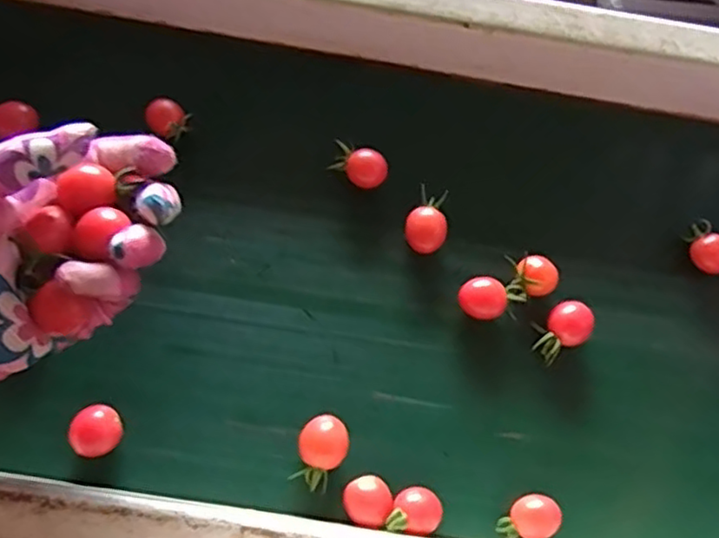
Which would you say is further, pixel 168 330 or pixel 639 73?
pixel 639 73

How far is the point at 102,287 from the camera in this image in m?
0.297

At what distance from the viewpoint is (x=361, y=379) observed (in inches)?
15.81

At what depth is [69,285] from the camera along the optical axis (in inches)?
11.37

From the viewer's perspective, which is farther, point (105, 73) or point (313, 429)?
point (105, 73)

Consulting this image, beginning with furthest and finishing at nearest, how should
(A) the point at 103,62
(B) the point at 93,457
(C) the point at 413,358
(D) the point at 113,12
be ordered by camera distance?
1. (A) the point at 103,62
2. (D) the point at 113,12
3. (C) the point at 413,358
4. (B) the point at 93,457

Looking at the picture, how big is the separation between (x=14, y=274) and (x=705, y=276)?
405 mm

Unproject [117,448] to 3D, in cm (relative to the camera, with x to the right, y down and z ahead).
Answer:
(-13.7, 10.1, 37.7)

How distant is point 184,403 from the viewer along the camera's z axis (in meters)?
0.391

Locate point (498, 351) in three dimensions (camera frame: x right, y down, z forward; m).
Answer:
(0.086, 0.051, 0.411)

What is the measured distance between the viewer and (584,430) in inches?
15.97

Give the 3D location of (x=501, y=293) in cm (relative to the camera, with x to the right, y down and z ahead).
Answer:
(8.7, 1.5, 40.9)

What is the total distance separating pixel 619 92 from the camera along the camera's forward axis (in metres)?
0.460

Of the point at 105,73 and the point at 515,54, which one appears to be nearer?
the point at 515,54

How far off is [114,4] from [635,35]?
1.136 ft

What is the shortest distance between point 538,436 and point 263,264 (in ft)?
0.653

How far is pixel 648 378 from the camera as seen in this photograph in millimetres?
418

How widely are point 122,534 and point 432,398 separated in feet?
0.603

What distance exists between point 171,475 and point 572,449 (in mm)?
236

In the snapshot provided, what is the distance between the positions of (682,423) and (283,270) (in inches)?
10.42

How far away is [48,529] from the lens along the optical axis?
317 mm

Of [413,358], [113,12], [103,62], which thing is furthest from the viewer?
[103,62]

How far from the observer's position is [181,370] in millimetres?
395
